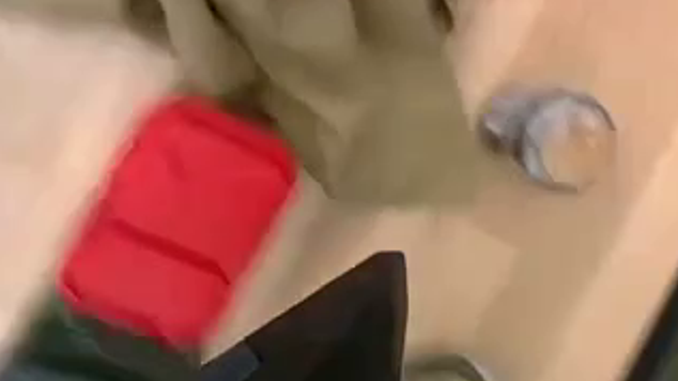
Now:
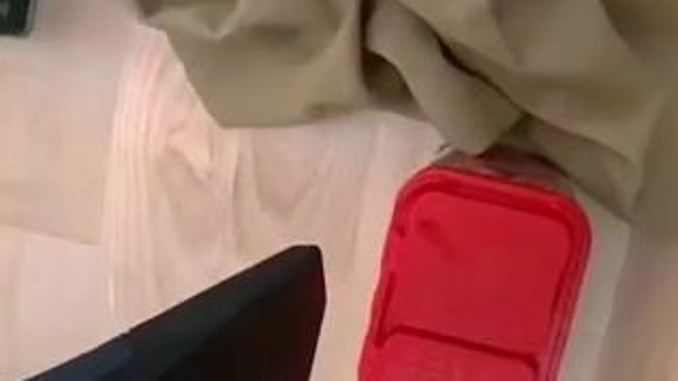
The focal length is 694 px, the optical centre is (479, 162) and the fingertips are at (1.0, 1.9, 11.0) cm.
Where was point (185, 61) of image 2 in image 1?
out of view
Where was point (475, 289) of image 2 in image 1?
[196, 207]
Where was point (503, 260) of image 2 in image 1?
[226, 189]
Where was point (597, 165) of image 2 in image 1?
[311, 133]
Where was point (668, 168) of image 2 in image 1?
[367, 149]
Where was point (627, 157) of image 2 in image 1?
[339, 133]
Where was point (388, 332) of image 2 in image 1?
[103, 227]
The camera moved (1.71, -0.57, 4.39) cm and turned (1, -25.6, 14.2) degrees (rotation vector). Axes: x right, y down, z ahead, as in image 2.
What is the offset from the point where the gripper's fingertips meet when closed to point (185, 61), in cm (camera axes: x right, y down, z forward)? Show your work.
Match in image 1: out of view, so can't triangulate
Depth: about 23.1 cm
Right of the camera = (x - centre x) * depth / focal length = (185 - 479) * 23.1 / 694 = -9.8 cm
Down from the camera = (y - centre y) * depth / focal length = (61 - 162) * 23.1 / 694 = -3.4 cm
Offset = (right, down, depth) - fingertips = (-9.8, -3.4, 23.1) - (1.0, 1.9, 11.0) = (-10.8, -5.3, 12.1) cm
Between the fingers? no
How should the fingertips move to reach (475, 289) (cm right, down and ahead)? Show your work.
Match in image 1: (196, 207)
Lens distortion: small
Corrected for the turn = (196, 207) rotated by (-1, 25.6, -14.2) degrees = (537, 242)
Shift in x = 537 - 475 = 62 px
Pixels from centre = 537 - 479 = 58 px
Depth = (focal length * move right - pixels from centre * move ahead) / shift = (694 * 1.71 - 58 * 4.39) / 62 = (1186.74 - 254.62) / 62 = 932.12 / 62 = 15.0 cm
Right of the camera = (x - centre x) * depth / focal length = (475 - 479) * 15.0 / 694 = -0.1 cm
Down from the camera = (y - centre y) * depth / focal length = (289 - 162) * 15.0 / 694 = 2.7 cm
Offset = (right, down, depth) - fingertips = (-0.1, 2.7, 15.0) - (1.0, 1.9, 11.0) = (-1.1, 0.8, 4.0) cm
Between the fingers? no
